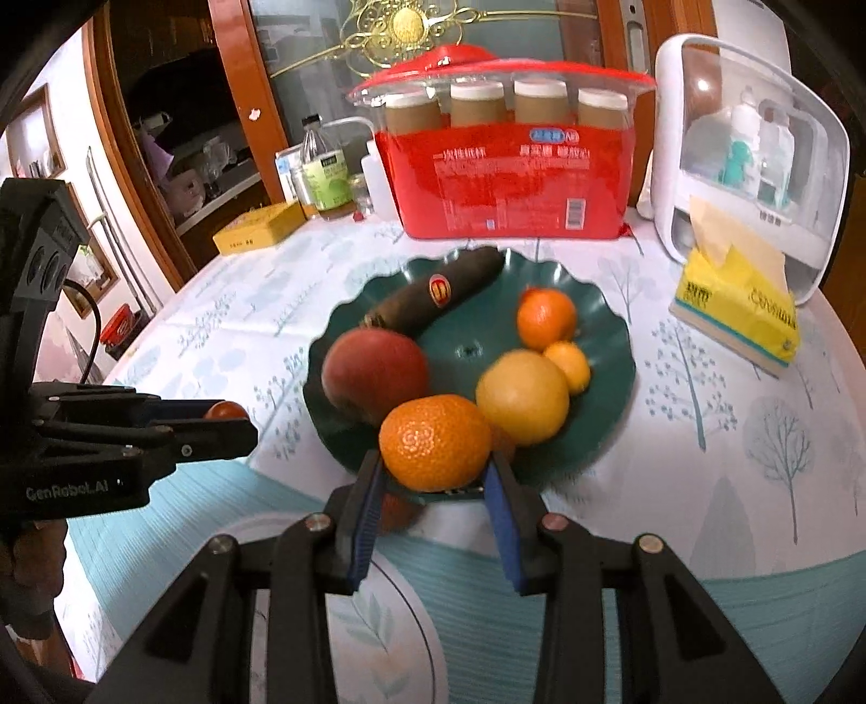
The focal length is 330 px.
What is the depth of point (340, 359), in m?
0.184
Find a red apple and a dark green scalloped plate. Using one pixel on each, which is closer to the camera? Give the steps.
Red apple: at (374, 370), depth ≈ 17.7 cm
Dark green scalloped plate: at (467, 338), depth ≈ 25.8 cm
Comparison: 17.7 < 25.8
Closer to the camera: red apple
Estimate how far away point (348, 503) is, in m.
0.086
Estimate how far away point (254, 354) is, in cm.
30.4
